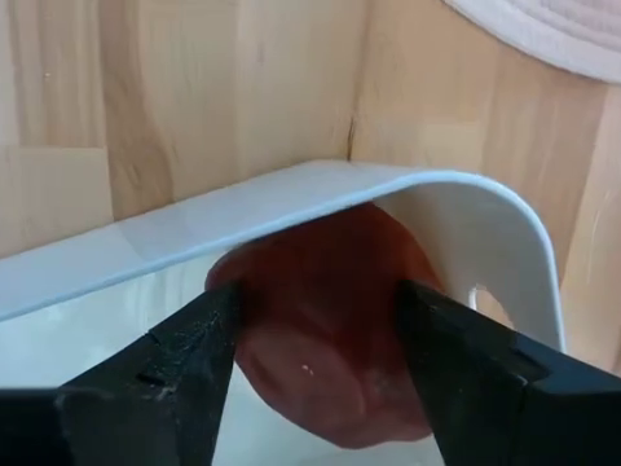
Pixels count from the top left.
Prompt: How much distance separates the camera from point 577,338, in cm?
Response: 15.1 centimeters

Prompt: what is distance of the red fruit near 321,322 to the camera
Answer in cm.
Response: 10.0 centimeters

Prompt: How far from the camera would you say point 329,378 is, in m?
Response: 0.101 meters

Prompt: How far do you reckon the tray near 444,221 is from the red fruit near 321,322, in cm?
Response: 4.7 centimeters

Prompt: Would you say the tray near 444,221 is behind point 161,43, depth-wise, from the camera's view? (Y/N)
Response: Y

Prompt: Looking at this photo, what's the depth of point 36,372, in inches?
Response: 4.5 inches

